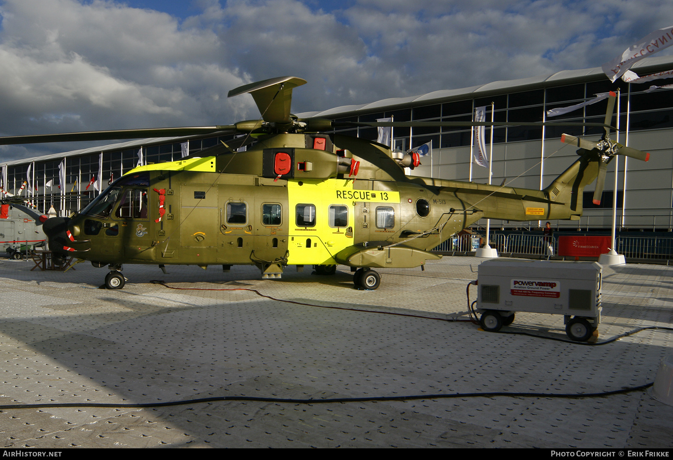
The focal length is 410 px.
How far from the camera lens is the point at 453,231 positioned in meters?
13.5

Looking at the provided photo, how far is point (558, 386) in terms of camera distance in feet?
15.9

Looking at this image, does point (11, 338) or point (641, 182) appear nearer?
point (11, 338)

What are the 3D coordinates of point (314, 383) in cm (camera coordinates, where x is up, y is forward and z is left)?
(-183, 486, 26)

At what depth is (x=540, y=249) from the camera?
25359 millimetres

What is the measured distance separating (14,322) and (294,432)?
22.8 feet

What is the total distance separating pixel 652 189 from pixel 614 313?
21.1 meters

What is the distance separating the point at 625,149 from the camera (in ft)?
42.8

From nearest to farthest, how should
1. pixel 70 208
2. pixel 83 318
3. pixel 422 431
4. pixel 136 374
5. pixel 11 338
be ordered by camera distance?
pixel 422 431
pixel 136 374
pixel 11 338
pixel 83 318
pixel 70 208

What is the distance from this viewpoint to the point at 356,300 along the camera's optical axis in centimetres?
1055

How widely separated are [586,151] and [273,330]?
1274 cm

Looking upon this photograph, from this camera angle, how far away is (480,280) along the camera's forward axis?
24.6ft

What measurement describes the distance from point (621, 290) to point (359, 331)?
9.72 meters

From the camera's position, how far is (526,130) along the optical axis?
2888 cm

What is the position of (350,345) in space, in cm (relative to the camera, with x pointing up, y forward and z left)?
(-184, 648, -23)

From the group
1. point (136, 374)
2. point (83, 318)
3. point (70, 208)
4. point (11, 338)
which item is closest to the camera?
point (136, 374)

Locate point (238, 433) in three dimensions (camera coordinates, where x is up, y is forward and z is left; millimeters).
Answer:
(-1808, 3613, 875)

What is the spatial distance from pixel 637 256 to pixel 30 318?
28.1 metres

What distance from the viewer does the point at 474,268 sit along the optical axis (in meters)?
18.1

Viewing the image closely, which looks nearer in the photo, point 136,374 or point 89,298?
point 136,374

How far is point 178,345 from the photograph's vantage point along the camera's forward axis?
250 inches

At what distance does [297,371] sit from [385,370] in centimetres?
115

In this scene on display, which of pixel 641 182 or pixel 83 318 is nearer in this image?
pixel 83 318
